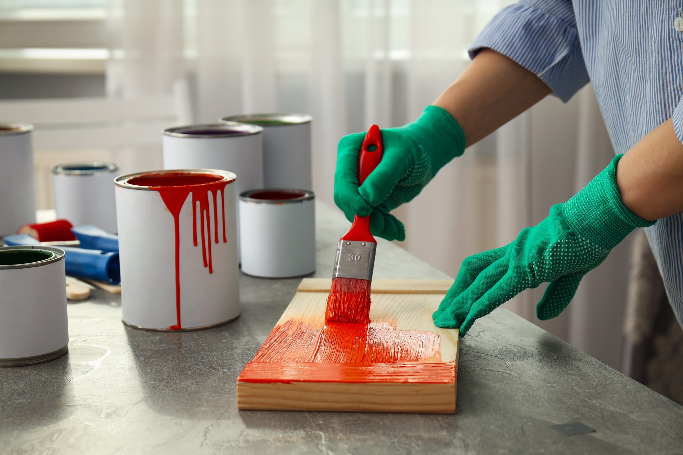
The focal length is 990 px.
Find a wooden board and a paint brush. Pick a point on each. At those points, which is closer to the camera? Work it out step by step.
Wooden board: at (360, 362), depth ~ 79.9 cm
Paint brush: at (355, 251), depth ~ 92.5 cm
Compare the depths: 79.9 < 92.5
Closer: wooden board
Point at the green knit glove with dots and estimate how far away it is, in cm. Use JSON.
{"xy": [542, 255], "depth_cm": 89.0}
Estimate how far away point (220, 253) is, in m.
0.92
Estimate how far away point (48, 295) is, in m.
0.84
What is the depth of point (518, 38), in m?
1.08
